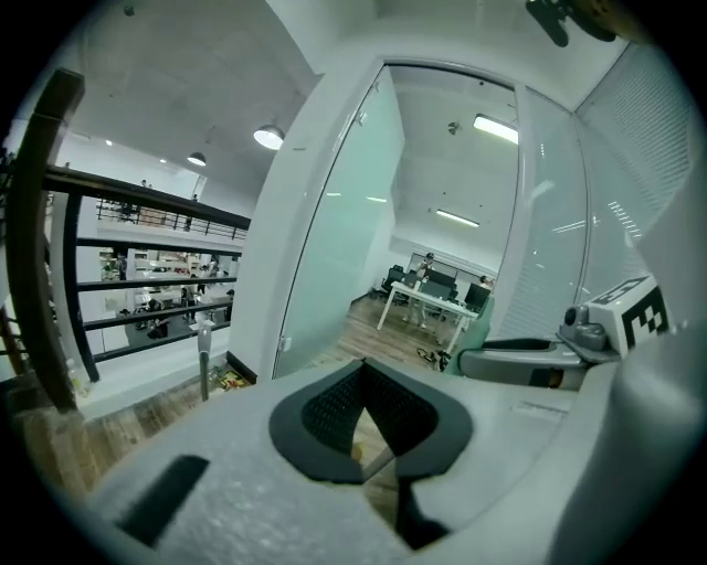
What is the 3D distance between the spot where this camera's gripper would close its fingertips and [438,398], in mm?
60

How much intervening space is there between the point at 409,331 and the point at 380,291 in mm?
2378

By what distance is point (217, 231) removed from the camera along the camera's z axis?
161.10 inches

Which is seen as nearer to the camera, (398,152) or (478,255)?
(398,152)

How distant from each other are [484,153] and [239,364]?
4338mm

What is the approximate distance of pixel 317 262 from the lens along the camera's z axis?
3.106 feet

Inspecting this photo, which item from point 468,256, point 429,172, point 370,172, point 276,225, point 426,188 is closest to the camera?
point 276,225

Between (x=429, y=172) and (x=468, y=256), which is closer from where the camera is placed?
(x=429, y=172)

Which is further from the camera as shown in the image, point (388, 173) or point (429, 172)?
point (429, 172)

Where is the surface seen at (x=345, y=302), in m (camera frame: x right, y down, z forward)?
(-0.125, 0.213, 1.583)

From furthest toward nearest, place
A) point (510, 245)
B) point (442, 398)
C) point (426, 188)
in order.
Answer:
point (426, 188)
point (510, 245)
point (442, 398)

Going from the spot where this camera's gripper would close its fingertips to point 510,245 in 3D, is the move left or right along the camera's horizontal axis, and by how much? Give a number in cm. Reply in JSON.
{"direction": "right", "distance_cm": 60.2}

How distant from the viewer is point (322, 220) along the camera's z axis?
84.2cm

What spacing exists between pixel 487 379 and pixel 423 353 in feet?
8.312

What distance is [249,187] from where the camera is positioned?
4.395 meters

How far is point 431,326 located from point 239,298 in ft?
12.820

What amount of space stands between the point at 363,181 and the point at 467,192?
3873mm

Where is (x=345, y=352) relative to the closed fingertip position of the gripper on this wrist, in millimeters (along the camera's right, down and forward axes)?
(-146, 709, 1571)

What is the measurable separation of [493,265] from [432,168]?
3.378m

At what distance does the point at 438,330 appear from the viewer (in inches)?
135.21

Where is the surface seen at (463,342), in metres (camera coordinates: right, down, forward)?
(0.100, 0.059, 0.139)

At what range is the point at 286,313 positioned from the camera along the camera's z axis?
0.849m

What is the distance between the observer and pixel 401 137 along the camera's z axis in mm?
1361

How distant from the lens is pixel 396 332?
108.97 inches

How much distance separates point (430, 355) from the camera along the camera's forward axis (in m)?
2.237

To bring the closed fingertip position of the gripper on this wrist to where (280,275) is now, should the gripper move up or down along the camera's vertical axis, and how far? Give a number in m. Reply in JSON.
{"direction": "up", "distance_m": 0.080}

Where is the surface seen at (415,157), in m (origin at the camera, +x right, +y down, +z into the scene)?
(1.225, -2.638, 2.983)
